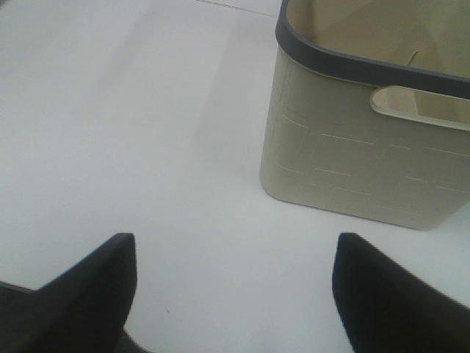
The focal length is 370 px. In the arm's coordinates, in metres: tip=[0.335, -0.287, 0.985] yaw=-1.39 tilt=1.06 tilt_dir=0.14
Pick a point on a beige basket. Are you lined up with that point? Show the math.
Beige basket: at (352, 168)
Going straight down, the gripper lands: below the image
Gap right in the image ≈ 0.130 m
Gap up in the image ≈ 0.167 m
Image right, in the arm's axes = (cos(yaw), sin(yaw)) = (cos(-1.39), sin(-1.39)) = (0.180, -0.984)
Image up, in the arm's axes = (-sin(yaw), cos(yaw)) = (0.984, 0.180)
Move = gap right × image right + gap up × image up = 0.130 × (0.180, -0.984) + 0.167 × (0.984, 0.180) = (0.188, -0.098) m
New position = tip + move = (0.335, -0.287) + (0.188, -0.098) = (0.523, -0.385) m
Length of the move = √(0.188² + (-0.098)²) = 0.212 m
Lined up (within 0.02 m)? 0.212 ≥ 0.02, so no
